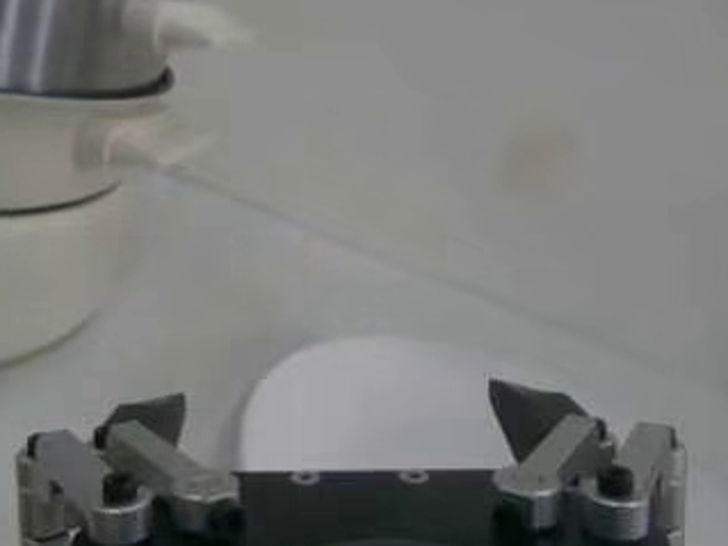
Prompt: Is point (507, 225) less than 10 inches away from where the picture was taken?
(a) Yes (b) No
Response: (b)

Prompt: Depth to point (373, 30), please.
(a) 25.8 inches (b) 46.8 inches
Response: (a)

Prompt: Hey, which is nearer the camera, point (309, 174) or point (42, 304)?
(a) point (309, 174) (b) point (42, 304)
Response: (b)

